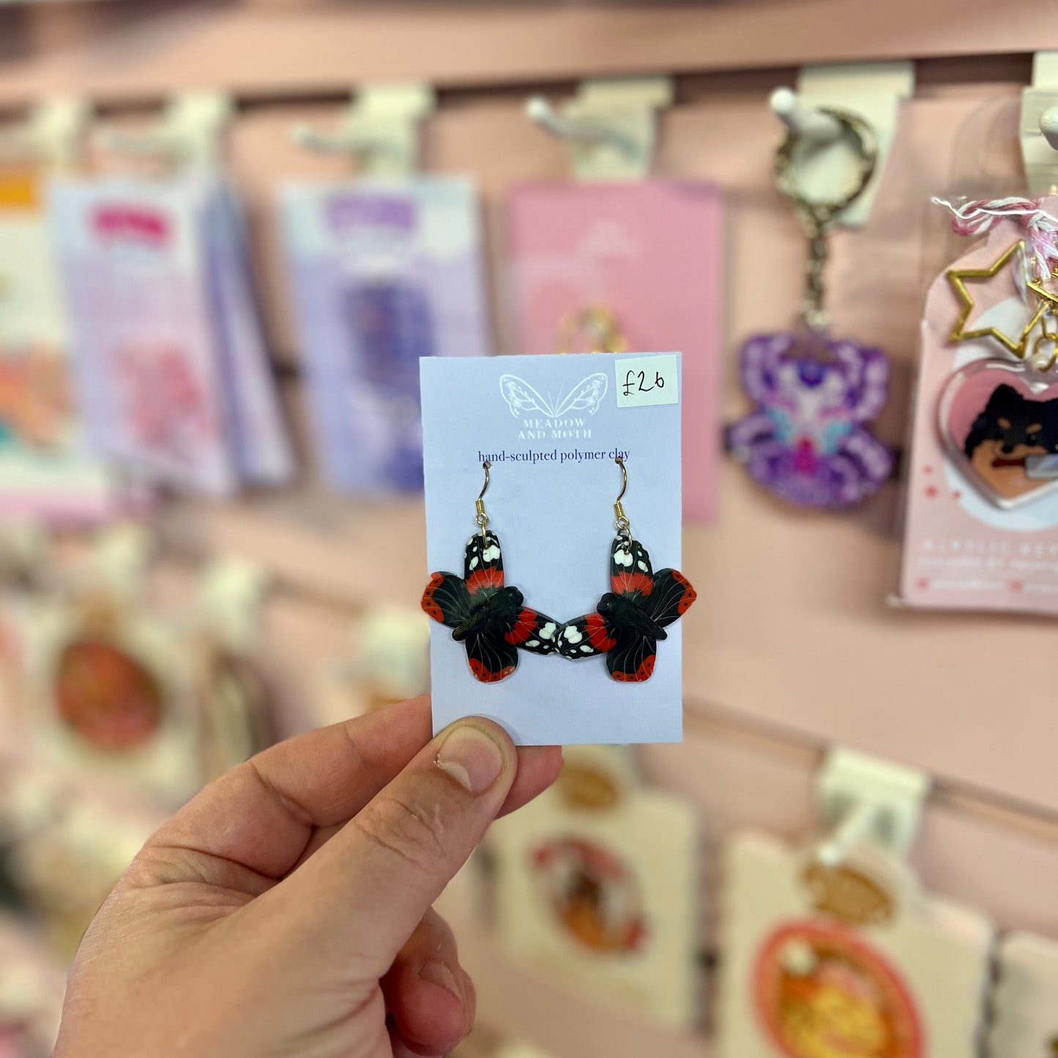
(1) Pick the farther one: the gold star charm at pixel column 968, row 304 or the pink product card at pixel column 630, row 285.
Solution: the pink product card
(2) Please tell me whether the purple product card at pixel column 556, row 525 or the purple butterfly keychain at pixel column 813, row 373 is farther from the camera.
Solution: the purple butterfly keychain
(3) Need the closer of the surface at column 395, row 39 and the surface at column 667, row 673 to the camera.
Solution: the surface at column 667, row 673
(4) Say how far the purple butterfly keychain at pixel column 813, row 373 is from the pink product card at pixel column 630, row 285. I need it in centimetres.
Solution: 6.6 cm
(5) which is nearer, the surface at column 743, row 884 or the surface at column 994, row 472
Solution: the surface at column 994, row 472
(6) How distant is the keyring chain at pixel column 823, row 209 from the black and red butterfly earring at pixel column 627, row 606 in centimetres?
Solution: 13.6 cm
